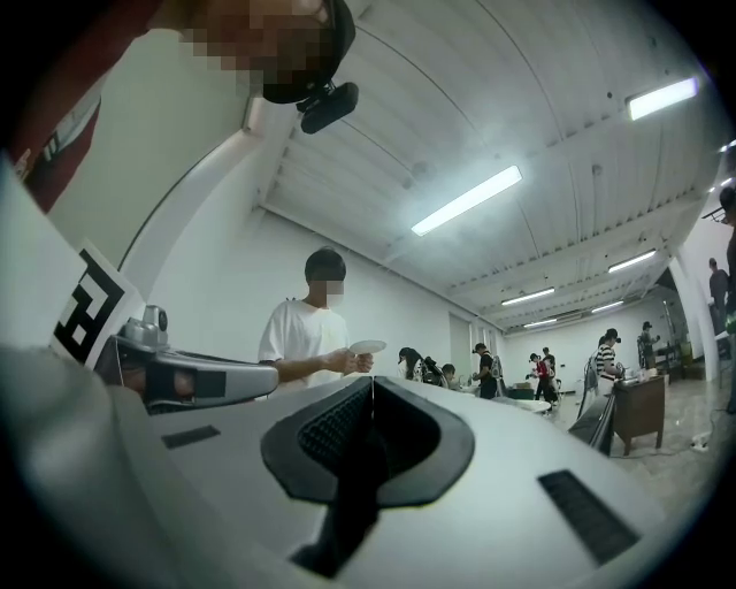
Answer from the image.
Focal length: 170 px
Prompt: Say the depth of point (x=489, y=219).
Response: around 1.90 metres

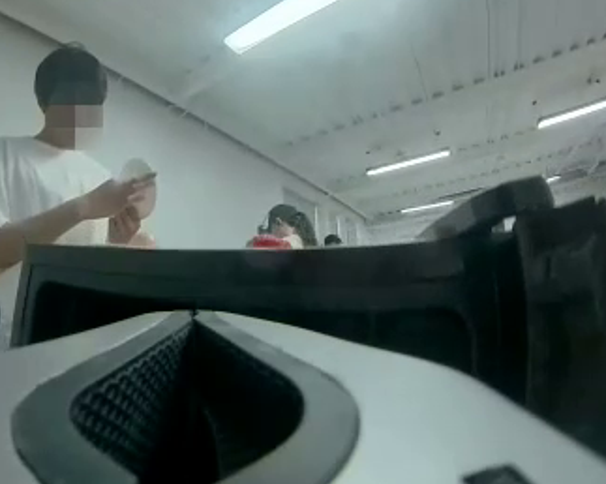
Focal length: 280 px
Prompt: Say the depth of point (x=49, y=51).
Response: around 1.21 metres

